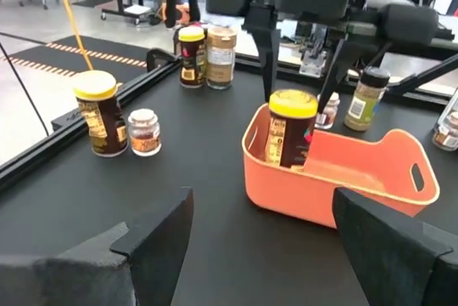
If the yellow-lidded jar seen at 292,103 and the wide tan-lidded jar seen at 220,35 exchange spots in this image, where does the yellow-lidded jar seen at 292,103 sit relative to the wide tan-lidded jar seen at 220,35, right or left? left
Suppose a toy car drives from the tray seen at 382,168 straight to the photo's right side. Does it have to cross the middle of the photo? no
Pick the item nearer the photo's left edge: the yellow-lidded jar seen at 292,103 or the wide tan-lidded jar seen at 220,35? the wide tan-lidded jar
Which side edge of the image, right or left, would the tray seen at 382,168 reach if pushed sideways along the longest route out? left
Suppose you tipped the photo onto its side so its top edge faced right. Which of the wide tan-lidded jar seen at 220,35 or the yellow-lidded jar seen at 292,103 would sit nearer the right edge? the wide tan-lidded jar
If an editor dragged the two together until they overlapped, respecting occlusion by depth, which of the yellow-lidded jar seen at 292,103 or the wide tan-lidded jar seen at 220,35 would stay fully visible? the yellow-lidded jar
